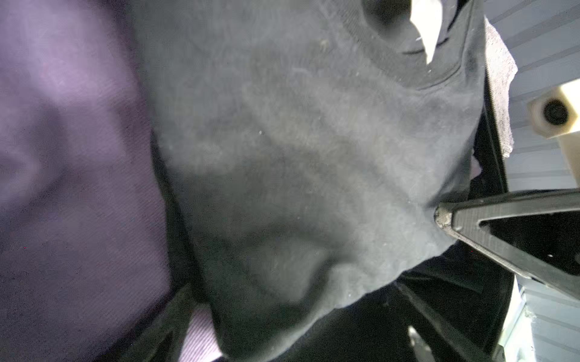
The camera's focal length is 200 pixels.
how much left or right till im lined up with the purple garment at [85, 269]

Left by 0.076 m

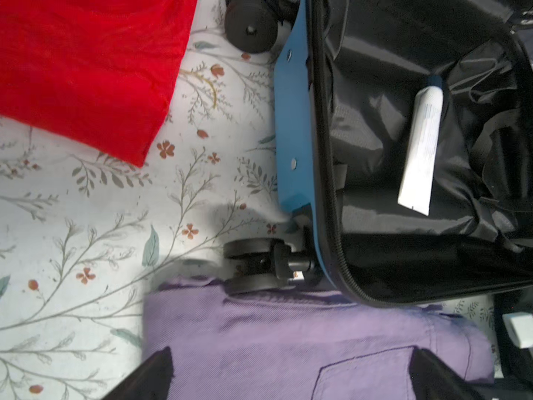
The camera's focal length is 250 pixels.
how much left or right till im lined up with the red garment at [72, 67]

Left by 0.181 m

